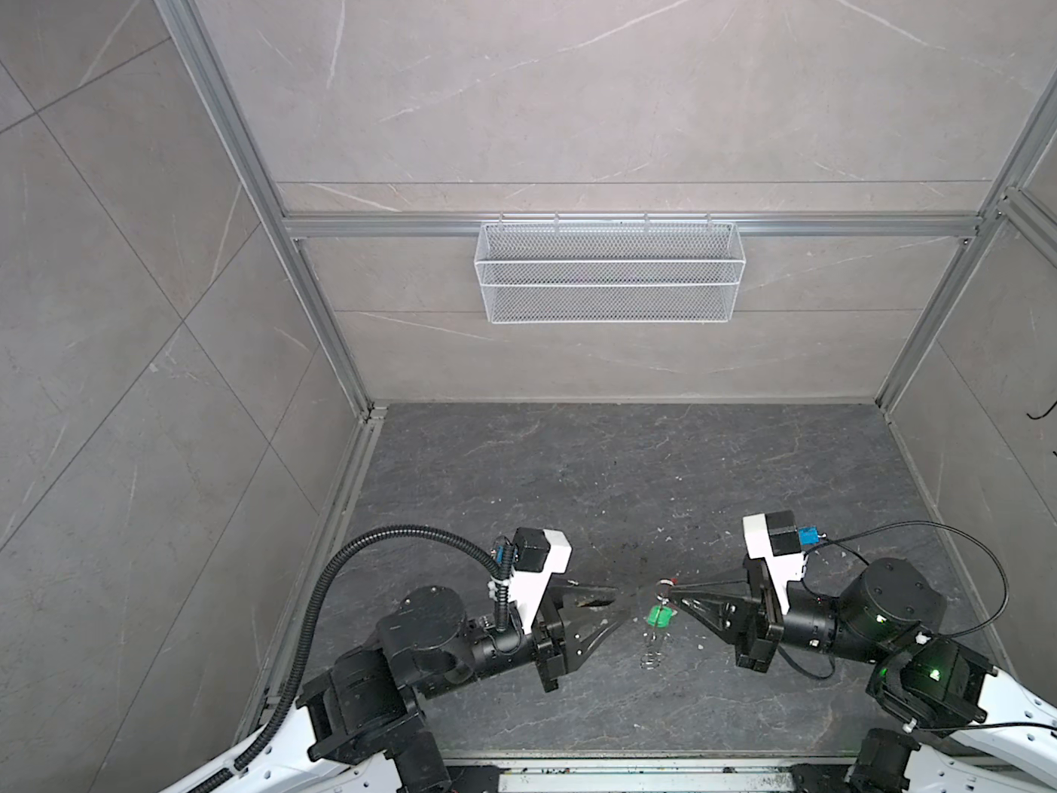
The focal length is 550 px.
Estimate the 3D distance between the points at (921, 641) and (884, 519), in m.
0.66
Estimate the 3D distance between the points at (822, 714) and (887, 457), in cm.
56.6
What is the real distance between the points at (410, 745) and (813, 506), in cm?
79.3
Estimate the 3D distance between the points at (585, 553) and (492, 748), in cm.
33.7
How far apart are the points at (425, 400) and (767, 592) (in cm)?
94.3
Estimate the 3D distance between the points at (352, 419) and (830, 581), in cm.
105.5
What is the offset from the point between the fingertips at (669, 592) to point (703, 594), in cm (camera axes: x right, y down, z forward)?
3.1, -0.2, -1.7
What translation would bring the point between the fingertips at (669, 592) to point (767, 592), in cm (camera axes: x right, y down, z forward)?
9.2, -0.6, -2.1
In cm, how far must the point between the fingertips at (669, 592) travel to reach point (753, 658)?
9.9
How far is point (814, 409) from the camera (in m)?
1.23
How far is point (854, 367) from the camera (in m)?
1.19
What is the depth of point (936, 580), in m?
0.96
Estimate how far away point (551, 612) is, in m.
0.51
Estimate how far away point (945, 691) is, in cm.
48.2
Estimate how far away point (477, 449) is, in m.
1.15
